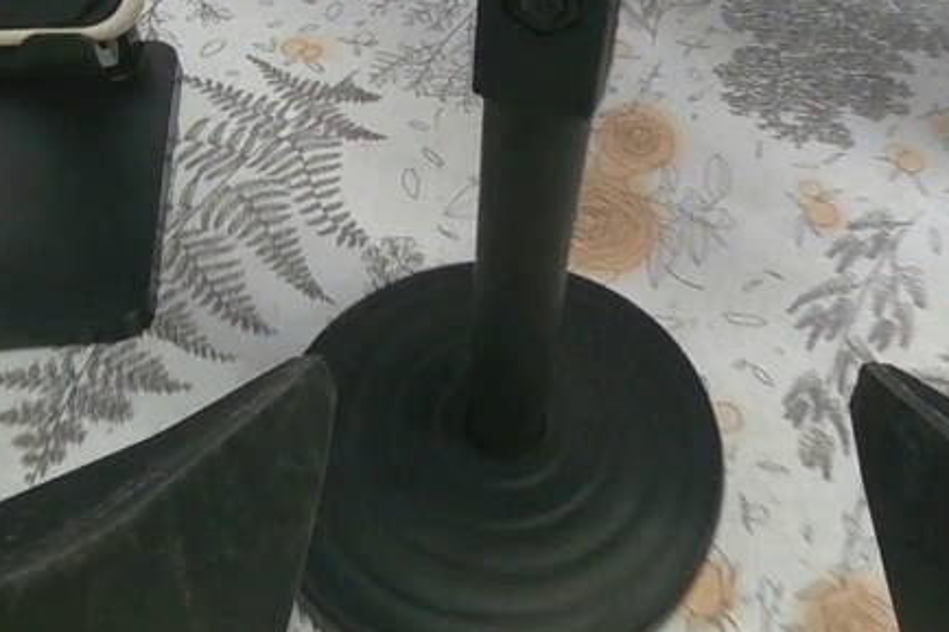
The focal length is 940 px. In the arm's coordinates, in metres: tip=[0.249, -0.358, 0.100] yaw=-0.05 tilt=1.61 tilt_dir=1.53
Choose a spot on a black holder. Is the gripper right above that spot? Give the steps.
Black holder: pixel (519, 517)
Going straight down, the gripper lands at: (547, 581)
Gap right in the picture ≈ -0.007 m
Gap up in the picture ≈ 0.014 m
Picture right, in the arm's axes = (cos(yaw), sin(yaw)) = (cos(-0.05), sin(-0.05)) = (0.999, -0.050)
Picture up, in the arm's axes = (-sin(yaw), cos(yaw)) = (0.050, 0.999)
Move = gap right × picture right + gap up × picture up = -0.007 × (0.999, -0.050) + 0.014 × (0.050, 0.999) = (-0.006, 0.014) m
Goal = tip + move = (0.249, -0.358) + (-0.006, 0.014) = (0.243, -0.344) m
Length of the move = √((-0.006)² + 0.014²) = 0.015 m
Lined up (within 0.02 m)? 0.015 < 0.02, so yes
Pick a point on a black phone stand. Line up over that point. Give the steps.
Black phone stand: pixel (16, 228)
Going straight down, the gripper lands at: (547, 581)
Gap right in the picture ≈ -0.149 m
Gap up in the picture ≈ 0.090 m
Picture right, in the arm's axes = (cos(yaw), sin(yaw)) = (cos(-0.05), sin(-0.05)) = (0.999, -0.050)
Picture up, in the arm's axes = (-sin(yaw), cos(yaw)) = (0.050, 0.999)
Move = gap right × picture right + gap up × picture up = -0.149 × (0.999, -0.050) + 0.090 × (0.050, 0.999) = (-0.144, 0.097) m
Goal = tip + move = (0.249, -0.358) + (-0.144, 0.097) = (0.105, -0.261) m
Length of the move = √((-0.144)² + 0.097²) = 0.174 m
Lined up already (within 0.02 m)? 0.174 ≥ 0.02, so no
